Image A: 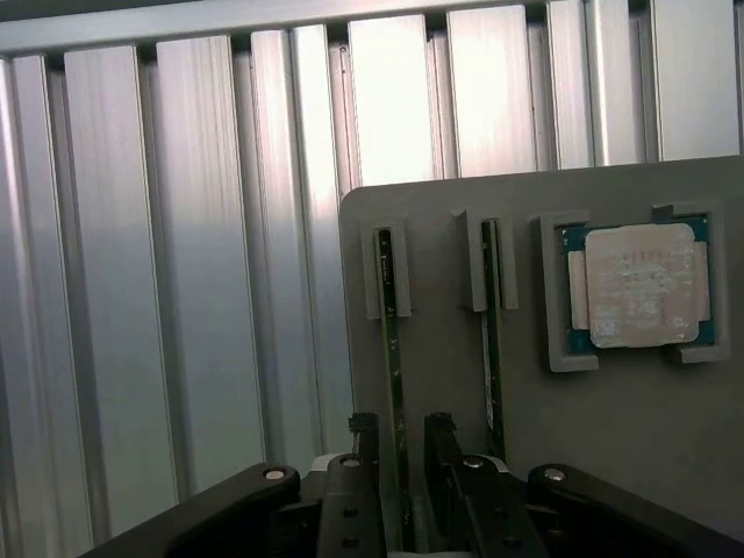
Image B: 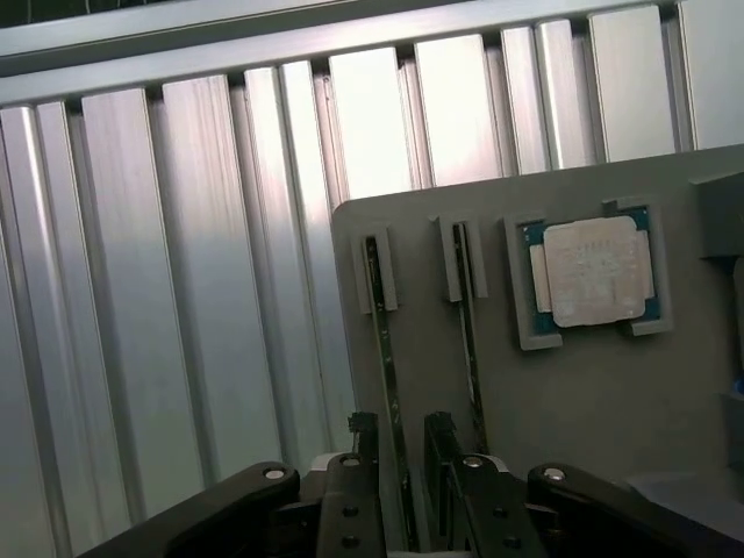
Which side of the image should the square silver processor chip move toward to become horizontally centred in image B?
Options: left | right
left
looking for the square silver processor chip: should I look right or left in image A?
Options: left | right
right
